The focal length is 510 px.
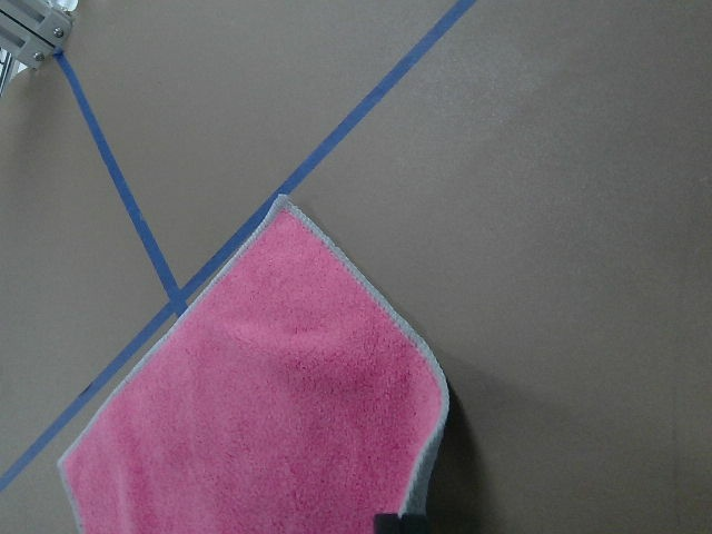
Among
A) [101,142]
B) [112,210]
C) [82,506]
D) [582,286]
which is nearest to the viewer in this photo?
[582,286]

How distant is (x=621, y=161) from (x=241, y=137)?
0.780ft

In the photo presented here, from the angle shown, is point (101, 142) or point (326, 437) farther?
point (101, 142)

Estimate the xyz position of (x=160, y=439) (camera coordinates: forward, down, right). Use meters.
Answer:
(0.306, 0.104, -0.117)

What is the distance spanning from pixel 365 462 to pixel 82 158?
14.59 inches

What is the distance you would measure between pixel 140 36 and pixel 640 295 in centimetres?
45.6

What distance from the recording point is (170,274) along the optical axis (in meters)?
0.348

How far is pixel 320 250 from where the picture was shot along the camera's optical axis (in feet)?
0.952

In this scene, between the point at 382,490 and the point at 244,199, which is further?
the point at 244,199

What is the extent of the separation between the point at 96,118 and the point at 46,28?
144 millimetres

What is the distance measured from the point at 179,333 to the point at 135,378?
0.148 feet

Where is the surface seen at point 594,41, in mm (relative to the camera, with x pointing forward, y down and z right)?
(248, -108, 116)

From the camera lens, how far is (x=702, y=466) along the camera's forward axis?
0.180m

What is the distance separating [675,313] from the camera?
0.651 ft

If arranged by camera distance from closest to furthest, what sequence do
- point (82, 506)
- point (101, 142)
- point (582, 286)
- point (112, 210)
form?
point (582, 286)
point (82, 506)
point (112, 210)
point (101, 142)

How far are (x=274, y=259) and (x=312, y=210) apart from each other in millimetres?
37

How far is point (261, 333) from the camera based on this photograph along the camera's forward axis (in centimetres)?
29.1

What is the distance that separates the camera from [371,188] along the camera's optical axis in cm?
28.7

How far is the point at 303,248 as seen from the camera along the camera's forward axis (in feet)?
0.973

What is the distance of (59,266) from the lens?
1.366 feet

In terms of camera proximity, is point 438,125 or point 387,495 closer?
point 387,495

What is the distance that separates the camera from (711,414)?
0.603 feet

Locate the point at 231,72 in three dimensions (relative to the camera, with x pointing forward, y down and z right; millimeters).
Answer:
(381, -143, -92)
